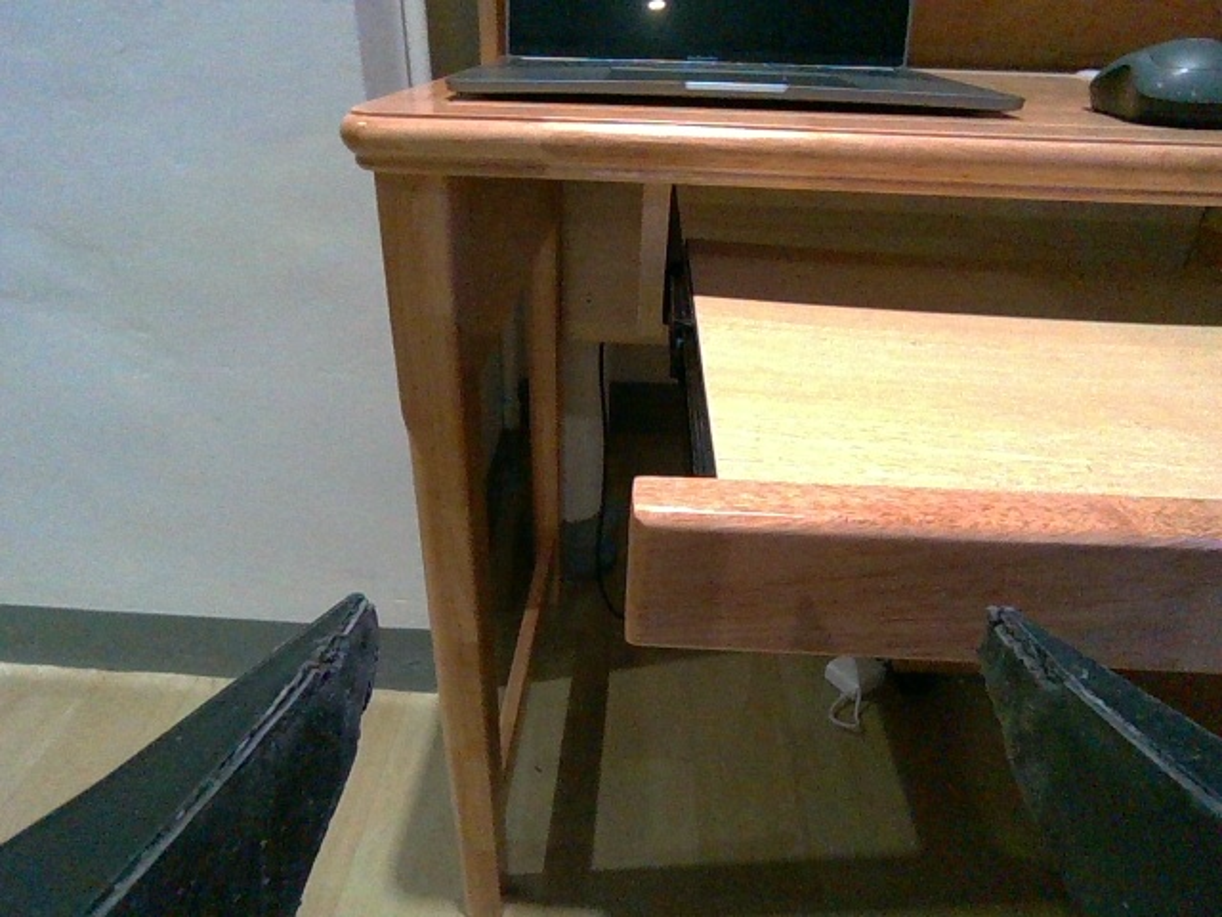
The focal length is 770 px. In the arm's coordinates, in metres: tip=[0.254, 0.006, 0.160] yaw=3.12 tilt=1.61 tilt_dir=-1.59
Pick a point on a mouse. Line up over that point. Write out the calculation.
Mouse: at (1165, 85)
Going straight down, the gripper lands at: (652, 886)
Error right in the image ~ 0.264 m
Error up in the image ~ 0.335 m
Image right, in the arm's axes = (cos(yaw), sin(yaw)) = (cos(3.12), sin(3.12)) = (-1.000, 0.022)
Image up, in the arm's axes = (-sin(yaw), cos(yaw)) = (-0.022, -1.000)
Move = error right * image right + error up * image up = 0.264 * (-1.000, 0.022) + 0.335 * (-0.022, -1.000) = (-0.271, -0.329) m
New position = tip + move = (0.254, 0.006) + (-0.271, -0.329) = (-0.017, -0.323) m
Length of the move = sqrt((-0.271)**2 + (-0.329)**2) = 0.426 m
Lined up to begin with (within 0.02 m)? 0.426 >= 0.02, so no
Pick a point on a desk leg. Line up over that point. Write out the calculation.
Desk leg: at (468, 243)
Going straight down, the gripper lands at: (652, 886)
Error right in the image ~ -0.082 m
Error up in the image ~ 0.338 m
Image right, in the arm's axes = (cos(yaw), sin(yaw)) = (cos(3.12), sin(3.12)) = (-1.000, 0.022)
Image up, in the arm's axes = (-sin(yaw), cos(yaw)) = (-0.022, -1.000)
Move = error right * image right + error up * image up = -0.082 * (-1.000, 0.022) + 0.338 * (-0.022, -1.000) = (0.075, -0.340) m
New position = tip + move = (0.254, 0.006) + (0.075, -0.340) = (0.329, -0.334) m
Length of the move = sqrt(0.075**2 + (-0.340)**2) = 0.348 m
Lined up to begin with (within 0.02 m)? 0.348 >= 0.02, so no
